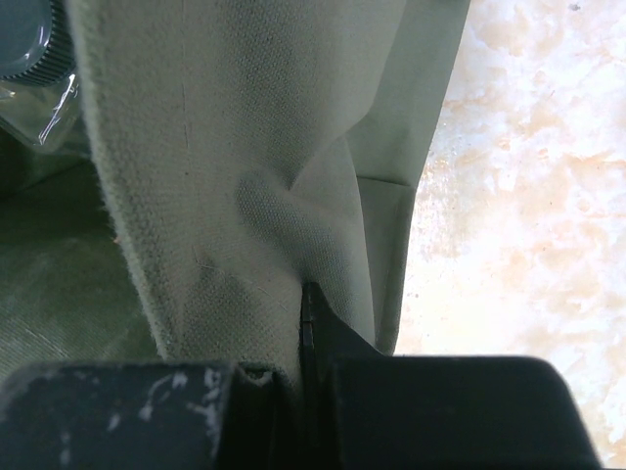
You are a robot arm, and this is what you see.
How far do you reckon the spot at pixel (524, 35) is from the spot at pixel (47, 376)? Answer in inches. Digits only.
12.7

Tell me the distance between the camera and the spot at pixel (524, 35). Answer in inches. Digits only.
10.3

Estimate the extra distance from the camera to the spot at pixel (421, 223) compared with the spot at pixel (47, 376). Answer in inches. Digits only.
10.1

